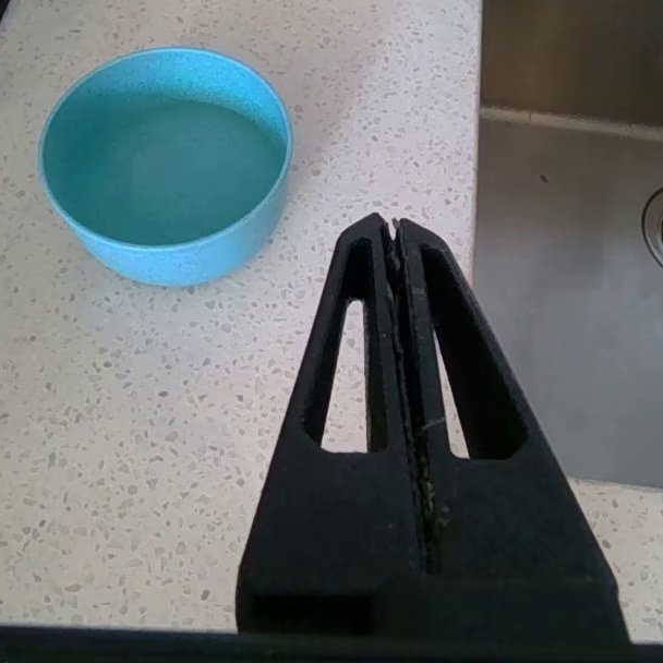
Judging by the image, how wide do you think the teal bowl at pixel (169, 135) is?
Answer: 4.8 inches
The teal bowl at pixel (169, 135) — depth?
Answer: Its depth is about 15.2 inches.
